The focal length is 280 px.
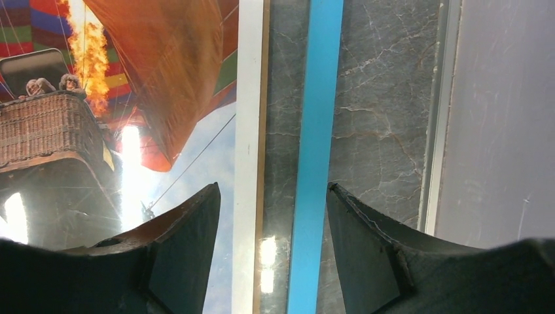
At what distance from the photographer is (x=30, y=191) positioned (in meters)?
0.20

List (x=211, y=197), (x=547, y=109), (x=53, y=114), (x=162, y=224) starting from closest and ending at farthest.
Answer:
(x=162, y=224), (x=211, y=197), (x=547, y=109), (x=53, y=114)

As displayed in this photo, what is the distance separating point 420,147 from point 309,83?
0.10 metres

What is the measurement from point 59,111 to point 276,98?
148mm

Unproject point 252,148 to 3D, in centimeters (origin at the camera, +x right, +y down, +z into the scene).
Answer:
(-1.7, -0.6, 20.0)

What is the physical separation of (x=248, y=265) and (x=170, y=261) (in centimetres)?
14.1

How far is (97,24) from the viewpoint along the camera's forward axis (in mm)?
184

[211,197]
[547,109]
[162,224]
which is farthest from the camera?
[547,109]

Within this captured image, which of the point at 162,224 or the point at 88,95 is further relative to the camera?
the point at 88,95

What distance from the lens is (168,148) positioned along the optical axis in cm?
19.7

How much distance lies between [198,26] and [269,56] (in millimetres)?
51

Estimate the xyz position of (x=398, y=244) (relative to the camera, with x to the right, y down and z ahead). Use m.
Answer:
(0.030, 0.022, 0.070)

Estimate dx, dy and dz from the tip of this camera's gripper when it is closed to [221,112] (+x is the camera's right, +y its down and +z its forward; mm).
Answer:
(-36, -48, 46)

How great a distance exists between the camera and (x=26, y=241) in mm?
200

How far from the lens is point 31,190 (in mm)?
195

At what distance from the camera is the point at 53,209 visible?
0.649 feet

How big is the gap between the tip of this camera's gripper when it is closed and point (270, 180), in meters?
0.06

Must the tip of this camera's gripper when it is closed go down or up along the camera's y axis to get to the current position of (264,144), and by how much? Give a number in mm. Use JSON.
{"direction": "up", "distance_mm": 26}

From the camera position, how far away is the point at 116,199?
199 millimetres

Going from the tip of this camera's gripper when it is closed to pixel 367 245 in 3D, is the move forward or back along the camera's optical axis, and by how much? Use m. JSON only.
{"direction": "back", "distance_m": 0.066}

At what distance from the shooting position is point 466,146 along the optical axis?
236mm

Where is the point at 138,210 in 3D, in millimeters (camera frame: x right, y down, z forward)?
(-98, 37, 201)

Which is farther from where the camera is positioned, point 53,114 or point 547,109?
point 53,114

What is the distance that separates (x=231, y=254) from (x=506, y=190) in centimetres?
20.2

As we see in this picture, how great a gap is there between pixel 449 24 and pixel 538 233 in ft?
0.55

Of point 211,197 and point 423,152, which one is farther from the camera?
point 423,152

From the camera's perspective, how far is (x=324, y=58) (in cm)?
18.3
